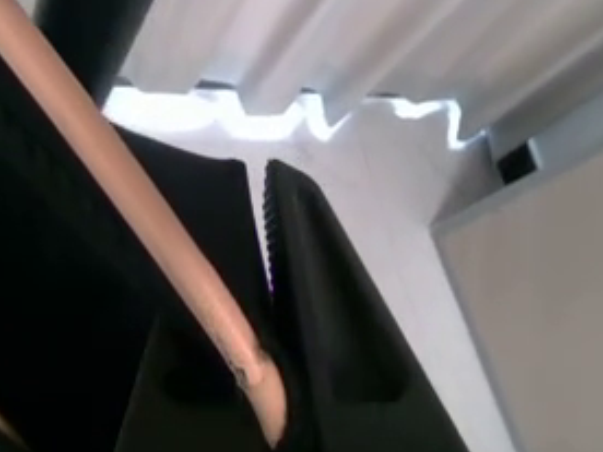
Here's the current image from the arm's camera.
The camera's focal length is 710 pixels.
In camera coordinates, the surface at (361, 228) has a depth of 1.5 metres.
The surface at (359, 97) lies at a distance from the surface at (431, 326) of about 0.5 metres.
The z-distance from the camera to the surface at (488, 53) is 1.5 metres.
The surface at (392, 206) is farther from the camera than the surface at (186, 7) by 0.4 metres.
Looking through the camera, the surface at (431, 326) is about 1.5 metres away.
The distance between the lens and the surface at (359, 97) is 1.4 metres.
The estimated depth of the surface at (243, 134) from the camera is 1.4 metres.
